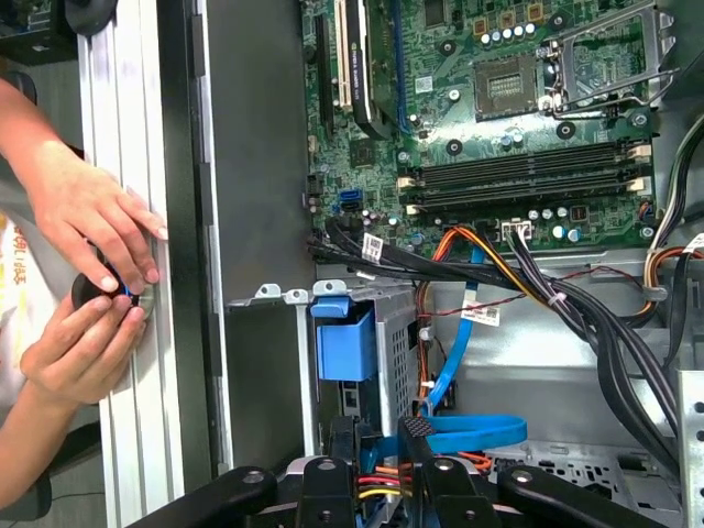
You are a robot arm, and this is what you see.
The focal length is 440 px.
the point at column 348, row 217–the point at column 530, row 342 distance (cm): 16.3
camera depth of the point at column 385, row 512 (cm): 21.2
3D distance between the point at column 638, row 326 and the point at column 629, row 84 (cm): 14.6
